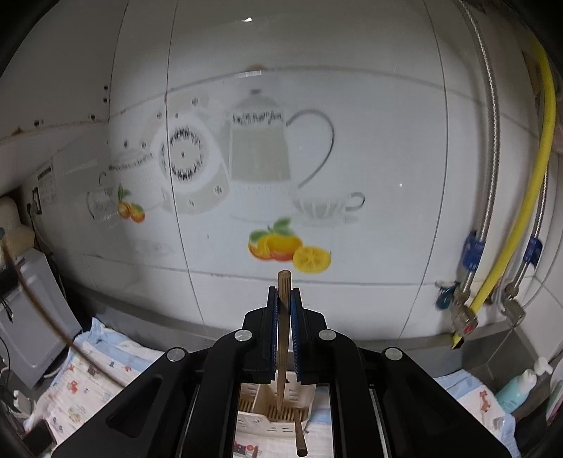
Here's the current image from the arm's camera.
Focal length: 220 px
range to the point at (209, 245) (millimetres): 275
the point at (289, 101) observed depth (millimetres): 190
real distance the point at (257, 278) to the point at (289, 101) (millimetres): 218
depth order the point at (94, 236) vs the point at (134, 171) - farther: point at (94, 236)
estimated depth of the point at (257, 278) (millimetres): 284
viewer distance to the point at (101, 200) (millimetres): 279
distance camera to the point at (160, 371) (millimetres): 56
